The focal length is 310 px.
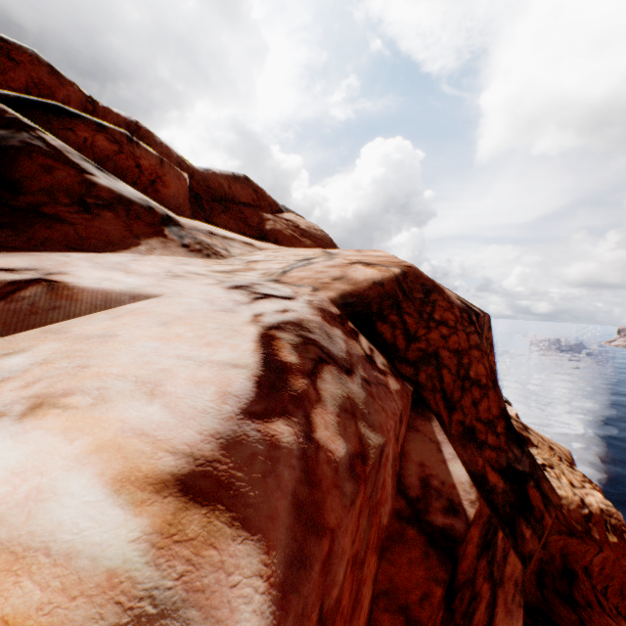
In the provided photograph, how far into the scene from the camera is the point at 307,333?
3.87 metres

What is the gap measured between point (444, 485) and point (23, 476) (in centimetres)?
390

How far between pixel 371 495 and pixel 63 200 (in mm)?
8695

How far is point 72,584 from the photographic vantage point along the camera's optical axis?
45.7 inches

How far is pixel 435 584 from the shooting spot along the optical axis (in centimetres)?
289

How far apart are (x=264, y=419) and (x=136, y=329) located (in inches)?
79.0

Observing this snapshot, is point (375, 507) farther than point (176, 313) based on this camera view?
No

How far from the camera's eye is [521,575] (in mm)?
4203

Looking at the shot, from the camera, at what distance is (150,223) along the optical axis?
8.09 m

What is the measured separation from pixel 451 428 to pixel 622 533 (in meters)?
11.2

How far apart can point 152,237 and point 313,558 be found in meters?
7.88

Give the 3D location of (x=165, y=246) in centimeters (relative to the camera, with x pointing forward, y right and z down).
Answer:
(758, -357, -160)

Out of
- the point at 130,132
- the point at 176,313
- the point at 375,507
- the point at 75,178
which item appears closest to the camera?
the point at 375,507

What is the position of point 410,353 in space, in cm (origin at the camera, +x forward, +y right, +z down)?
(552, 172, 72)

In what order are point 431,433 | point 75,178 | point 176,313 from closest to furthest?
point 176,313
point 431,433
point 75,178

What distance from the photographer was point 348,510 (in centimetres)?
199

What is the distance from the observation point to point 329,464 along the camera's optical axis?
2158 millimetres

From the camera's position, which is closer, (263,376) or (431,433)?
(263,376)

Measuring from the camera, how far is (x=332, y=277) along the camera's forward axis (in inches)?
255

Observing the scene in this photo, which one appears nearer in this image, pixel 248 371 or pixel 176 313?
pixel 248 371

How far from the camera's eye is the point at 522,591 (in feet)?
13.5

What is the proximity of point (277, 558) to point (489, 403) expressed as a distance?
18.5 ft

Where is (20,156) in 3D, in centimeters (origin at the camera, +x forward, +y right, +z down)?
(692, -647, -347)
